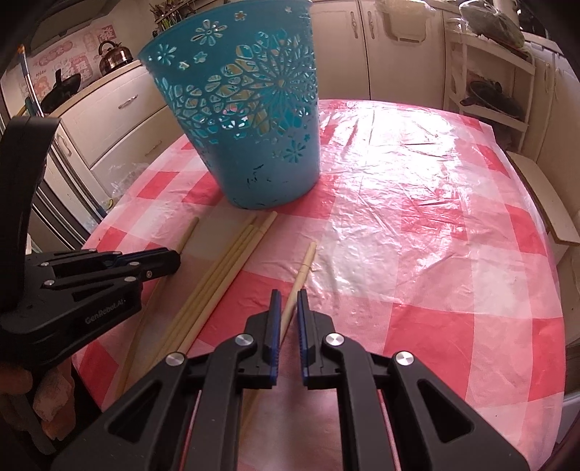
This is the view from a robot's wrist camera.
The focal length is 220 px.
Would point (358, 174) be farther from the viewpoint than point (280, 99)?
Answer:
yes
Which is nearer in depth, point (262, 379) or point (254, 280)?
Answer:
point (262, 379)
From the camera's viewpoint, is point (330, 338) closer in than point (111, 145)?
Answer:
yes
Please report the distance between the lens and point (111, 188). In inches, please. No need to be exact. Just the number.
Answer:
30
